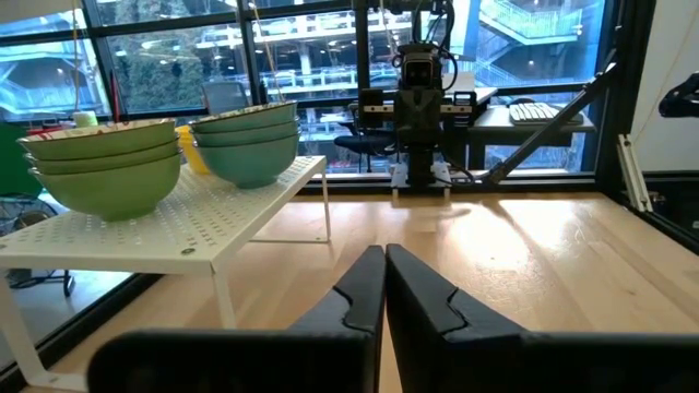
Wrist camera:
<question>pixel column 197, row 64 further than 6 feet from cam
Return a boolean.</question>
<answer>true</answer>
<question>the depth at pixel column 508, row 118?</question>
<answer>4.0 feet</answer>
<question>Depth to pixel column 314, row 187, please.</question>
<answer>2.7 feet</answer>
